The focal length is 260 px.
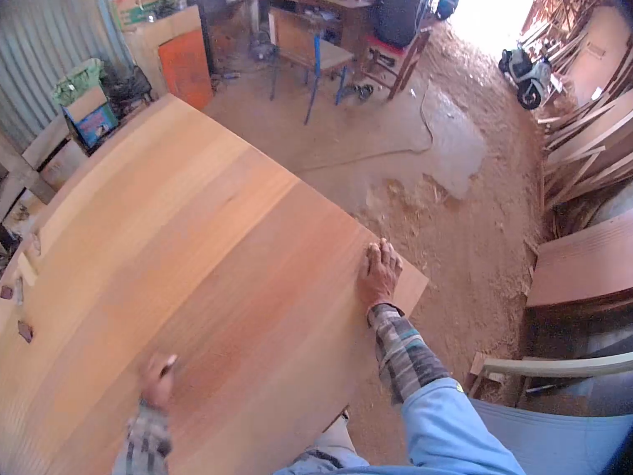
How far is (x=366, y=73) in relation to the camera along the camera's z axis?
6.585 ft

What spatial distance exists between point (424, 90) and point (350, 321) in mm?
2683

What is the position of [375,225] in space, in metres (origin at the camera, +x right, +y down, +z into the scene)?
(0.370, -0.072, 1.568)

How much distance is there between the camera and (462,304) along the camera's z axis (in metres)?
1.488

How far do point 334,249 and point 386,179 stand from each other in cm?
123.5

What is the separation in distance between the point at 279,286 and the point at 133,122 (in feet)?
2.501

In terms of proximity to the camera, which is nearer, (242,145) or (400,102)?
(242,145)

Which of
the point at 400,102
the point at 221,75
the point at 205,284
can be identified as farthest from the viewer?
the point at 400,102

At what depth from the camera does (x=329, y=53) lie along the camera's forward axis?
1.730 meters

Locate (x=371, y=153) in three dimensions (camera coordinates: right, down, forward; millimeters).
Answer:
(414, -610, 1772)

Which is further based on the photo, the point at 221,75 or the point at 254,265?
the point at 221,75

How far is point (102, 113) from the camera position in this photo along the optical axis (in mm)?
1037

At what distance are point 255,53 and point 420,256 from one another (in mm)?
2124

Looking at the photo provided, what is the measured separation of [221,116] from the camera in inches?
66.05

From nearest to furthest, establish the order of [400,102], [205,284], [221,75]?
[205,284] → [221,75] → [400,102]

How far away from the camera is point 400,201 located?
1.636m

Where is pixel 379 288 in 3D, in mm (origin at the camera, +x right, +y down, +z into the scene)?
(143, 115, 557)

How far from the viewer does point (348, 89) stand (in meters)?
1.958

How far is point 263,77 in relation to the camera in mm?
1771

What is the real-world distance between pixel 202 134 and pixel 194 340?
579 mm

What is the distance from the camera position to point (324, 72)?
1.790 meters

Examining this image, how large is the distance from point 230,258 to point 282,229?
143 mm
